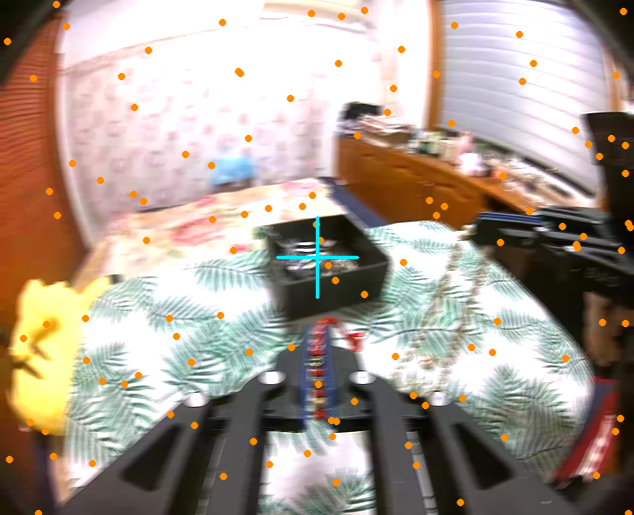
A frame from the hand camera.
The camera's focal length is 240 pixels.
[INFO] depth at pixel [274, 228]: 0.33 m
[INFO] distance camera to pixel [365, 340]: 0.25 m
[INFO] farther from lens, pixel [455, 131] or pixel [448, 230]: pixel [455, 131]
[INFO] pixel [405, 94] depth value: 1.61 m
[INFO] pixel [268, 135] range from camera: 1.81 m
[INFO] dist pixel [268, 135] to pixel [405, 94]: 1.25 m
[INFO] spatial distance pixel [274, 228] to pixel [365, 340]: 0.19 m
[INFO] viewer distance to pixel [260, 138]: 1.80 m
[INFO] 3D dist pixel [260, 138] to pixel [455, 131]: 1.58 m
